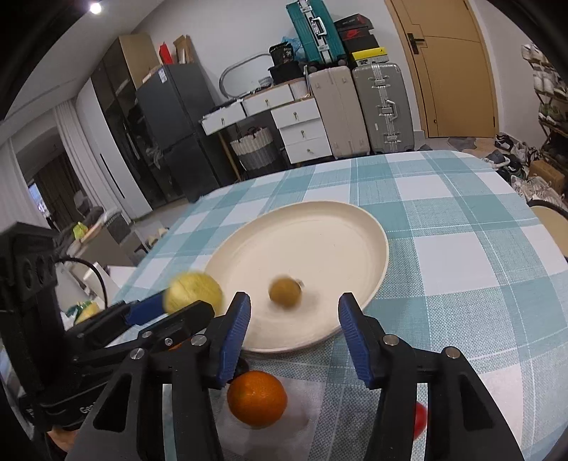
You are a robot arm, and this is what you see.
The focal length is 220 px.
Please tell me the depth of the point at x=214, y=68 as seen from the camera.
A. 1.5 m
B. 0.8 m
A. 1.5 m

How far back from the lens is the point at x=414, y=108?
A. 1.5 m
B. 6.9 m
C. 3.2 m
A. 1.5 m

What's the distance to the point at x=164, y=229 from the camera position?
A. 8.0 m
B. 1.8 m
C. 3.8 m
B. 1.8 m

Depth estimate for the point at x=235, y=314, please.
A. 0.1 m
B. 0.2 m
A. 0.1 m

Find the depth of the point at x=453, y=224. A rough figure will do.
0.2 m

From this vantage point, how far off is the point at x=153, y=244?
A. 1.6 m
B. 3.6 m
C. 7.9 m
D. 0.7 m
A. 1.6 m

